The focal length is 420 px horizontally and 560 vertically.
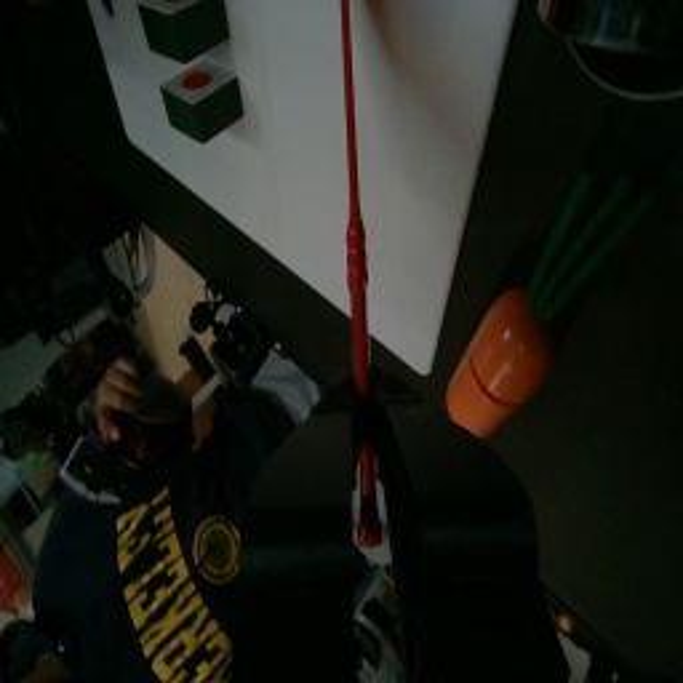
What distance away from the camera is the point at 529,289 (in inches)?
7.68

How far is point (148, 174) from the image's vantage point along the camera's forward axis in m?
0.437

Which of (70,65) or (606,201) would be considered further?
(70,65)

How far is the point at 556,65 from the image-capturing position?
0.505 ft

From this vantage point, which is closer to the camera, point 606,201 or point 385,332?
point 606,201

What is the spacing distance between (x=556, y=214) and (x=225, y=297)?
354 millimetres

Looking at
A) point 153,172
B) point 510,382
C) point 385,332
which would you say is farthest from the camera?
point 153,172

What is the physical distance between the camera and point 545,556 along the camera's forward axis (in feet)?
0.972

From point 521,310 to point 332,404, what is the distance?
0.121m

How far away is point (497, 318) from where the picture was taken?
0.663 feet

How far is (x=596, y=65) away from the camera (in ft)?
0.458

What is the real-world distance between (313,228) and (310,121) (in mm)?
60

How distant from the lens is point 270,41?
23.8cm

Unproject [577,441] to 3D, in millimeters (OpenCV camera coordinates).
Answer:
(129, 41, 230)

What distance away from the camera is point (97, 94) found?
427 millimetres

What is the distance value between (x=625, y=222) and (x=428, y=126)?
90mm

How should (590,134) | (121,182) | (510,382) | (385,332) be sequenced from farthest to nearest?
(121,182) > (385,332) > (510,382) > (590,134)

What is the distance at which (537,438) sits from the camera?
0.249 m

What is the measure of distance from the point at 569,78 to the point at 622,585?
234mm

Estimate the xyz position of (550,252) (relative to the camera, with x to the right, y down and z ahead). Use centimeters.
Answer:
(8.9, -2.9, 17.9)

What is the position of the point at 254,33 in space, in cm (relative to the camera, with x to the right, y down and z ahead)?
(-5.3, -13.6, 24.3)

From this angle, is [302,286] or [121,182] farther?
[121,182]

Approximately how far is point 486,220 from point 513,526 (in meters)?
0.154
